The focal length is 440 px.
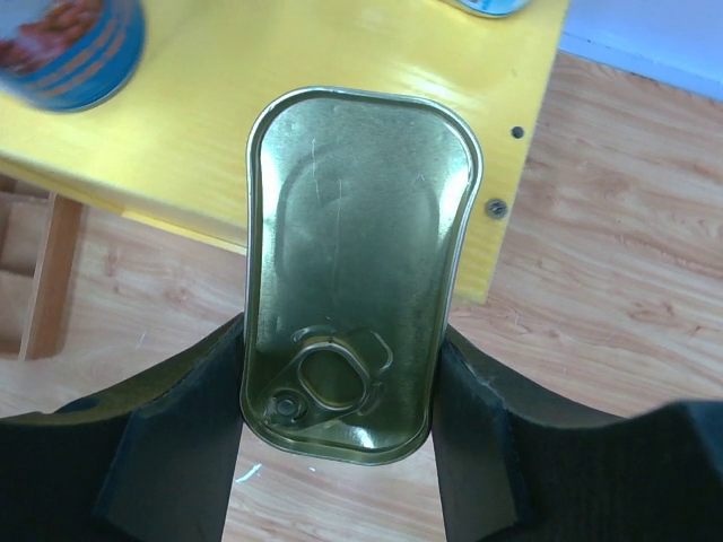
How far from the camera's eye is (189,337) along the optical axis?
1.656ft

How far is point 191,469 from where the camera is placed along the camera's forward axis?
0.088m

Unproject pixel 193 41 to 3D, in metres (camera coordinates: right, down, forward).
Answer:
(-0.065, -0.090, 0.172)

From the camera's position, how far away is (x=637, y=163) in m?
0.526

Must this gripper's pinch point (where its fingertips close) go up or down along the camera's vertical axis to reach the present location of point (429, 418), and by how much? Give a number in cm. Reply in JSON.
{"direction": "down", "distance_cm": 2.2}

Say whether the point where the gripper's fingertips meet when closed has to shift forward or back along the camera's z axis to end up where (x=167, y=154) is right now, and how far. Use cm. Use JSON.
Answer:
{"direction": "forward", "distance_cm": 1.9}

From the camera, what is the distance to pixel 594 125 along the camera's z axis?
0.530 meters

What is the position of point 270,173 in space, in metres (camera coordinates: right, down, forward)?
(-0.022, -0.024, 0.110)

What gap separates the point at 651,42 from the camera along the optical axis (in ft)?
1.715

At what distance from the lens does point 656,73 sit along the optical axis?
540mm

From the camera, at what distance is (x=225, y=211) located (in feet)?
0.548

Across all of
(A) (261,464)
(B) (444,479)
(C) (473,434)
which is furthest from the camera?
(A) (261,464)

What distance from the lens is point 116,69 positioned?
0.529 ft

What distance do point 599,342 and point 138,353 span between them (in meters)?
0.534

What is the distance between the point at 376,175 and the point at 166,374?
0.066 m

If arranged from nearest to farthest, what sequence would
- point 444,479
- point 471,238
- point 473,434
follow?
point 473,434 → point 444,479 → point 471,238

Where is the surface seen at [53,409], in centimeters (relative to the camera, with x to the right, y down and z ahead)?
(-34.8, 16.1, 49.7)

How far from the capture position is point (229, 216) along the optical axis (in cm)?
16.7

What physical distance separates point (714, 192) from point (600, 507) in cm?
63.6

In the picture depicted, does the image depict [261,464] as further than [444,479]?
Yes

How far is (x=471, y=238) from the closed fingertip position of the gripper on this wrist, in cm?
6.1

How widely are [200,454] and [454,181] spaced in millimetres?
85

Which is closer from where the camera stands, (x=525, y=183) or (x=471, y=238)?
(x=471, y=238)

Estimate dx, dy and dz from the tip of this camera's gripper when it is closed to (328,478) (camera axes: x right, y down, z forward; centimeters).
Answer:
(-2.8, 21.7, 34.4)

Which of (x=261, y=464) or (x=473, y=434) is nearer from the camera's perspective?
(x=473, y=434)

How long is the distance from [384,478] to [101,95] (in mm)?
465

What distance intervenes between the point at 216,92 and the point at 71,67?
0.048 m
